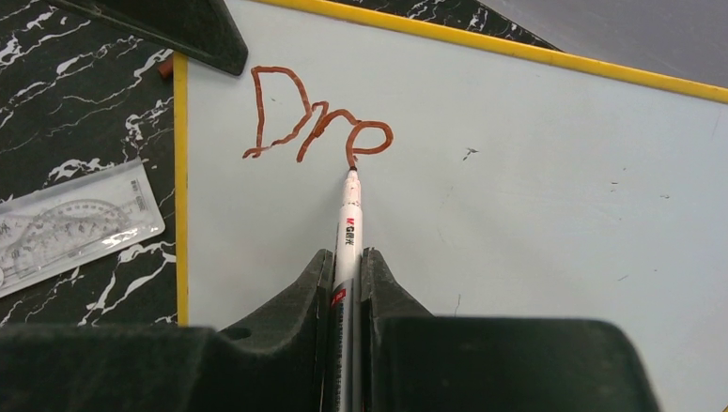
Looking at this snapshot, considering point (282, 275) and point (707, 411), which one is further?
point (707, 411)

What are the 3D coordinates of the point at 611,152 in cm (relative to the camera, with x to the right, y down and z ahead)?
(11.5, -2.5, 18.6)

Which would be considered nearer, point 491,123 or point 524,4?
point 491,123

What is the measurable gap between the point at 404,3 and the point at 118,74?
0.349 meters

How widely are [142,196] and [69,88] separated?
0.151 m

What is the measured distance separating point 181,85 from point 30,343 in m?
0.175

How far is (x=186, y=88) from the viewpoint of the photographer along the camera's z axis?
0.186 metres

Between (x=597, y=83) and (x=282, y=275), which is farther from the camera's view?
(x=282, y=275)

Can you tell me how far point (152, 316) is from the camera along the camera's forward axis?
0.327 m

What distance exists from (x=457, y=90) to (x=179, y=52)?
0.123 m

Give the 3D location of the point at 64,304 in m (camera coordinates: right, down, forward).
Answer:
(-0.238, 0.078, 0.322)

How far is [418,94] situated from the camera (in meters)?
0.181

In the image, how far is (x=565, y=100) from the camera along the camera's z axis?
17.8 cm

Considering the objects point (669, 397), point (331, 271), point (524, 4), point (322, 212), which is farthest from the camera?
point (524, 4)

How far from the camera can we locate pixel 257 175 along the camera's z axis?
0.203 m

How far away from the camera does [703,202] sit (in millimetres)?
193

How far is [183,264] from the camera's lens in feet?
0.739

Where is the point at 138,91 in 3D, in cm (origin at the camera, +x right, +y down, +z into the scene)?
(-23.0, -11.7, 41.7)

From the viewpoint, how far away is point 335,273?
0.119m

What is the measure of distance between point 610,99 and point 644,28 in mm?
419

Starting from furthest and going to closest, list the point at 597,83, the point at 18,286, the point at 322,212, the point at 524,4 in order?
the point at 524,4 → the point at 18,286 → the point at 322,212 → the point at 597,83

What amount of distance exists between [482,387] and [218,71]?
184 millimetres

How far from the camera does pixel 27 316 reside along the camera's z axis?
31.5 cm
